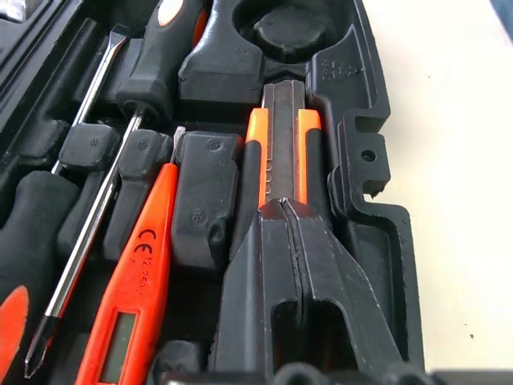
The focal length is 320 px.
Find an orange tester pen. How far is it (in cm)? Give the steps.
Pixel: (141, 265)
Endpoints: (114, 271), (168, 288)
Span in pixels = √((168 - 114)² + (288 - 271)²) = 57 px
Real span ≈ 1.5 cm
Distance from the camera = focal length × real span / span in pixels = 320 × 1.5 / 57 = 8.4 cm
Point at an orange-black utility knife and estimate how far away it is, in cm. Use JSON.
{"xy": [280, 136], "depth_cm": 11.2}
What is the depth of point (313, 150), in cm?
10.8
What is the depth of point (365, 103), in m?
0.11
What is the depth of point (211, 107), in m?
0.12
